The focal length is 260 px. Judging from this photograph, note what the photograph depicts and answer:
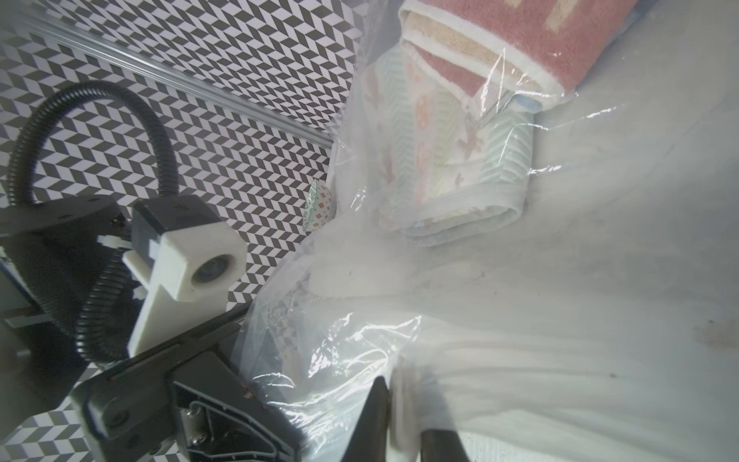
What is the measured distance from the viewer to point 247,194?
0.765m

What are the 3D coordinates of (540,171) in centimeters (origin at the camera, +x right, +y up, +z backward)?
(10.4, 3.5, -15.9)

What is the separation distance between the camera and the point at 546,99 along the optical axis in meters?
0.150

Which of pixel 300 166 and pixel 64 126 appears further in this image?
pixel 300 166

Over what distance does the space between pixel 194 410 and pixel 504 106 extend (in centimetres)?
24.5

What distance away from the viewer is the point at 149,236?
0.123 meters

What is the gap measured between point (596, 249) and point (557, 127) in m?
0.072

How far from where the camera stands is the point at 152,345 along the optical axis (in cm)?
14.5

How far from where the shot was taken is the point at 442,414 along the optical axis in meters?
0.068

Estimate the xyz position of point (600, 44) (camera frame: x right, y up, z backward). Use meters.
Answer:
(0.118, 0.091, -0.133)

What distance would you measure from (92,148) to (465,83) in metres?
0.785

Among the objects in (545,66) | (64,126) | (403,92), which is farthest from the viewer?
(64,126)

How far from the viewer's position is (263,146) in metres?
0.785

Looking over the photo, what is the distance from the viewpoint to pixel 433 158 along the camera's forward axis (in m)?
0.218

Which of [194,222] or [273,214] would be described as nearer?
[194,222]

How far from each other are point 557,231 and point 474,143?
0.260 feet

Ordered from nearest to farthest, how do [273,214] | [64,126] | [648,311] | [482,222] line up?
1. [648,311]
2. [482,222]
3. [64,126]
4. [273,214]

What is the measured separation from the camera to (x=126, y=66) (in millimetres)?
591

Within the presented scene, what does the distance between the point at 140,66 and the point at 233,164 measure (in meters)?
0.266

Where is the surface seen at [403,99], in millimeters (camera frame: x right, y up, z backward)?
(30, 116, -241)

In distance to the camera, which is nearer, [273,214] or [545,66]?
[545,66]

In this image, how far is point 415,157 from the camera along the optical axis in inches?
9.32

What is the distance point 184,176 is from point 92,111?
0.198 meters
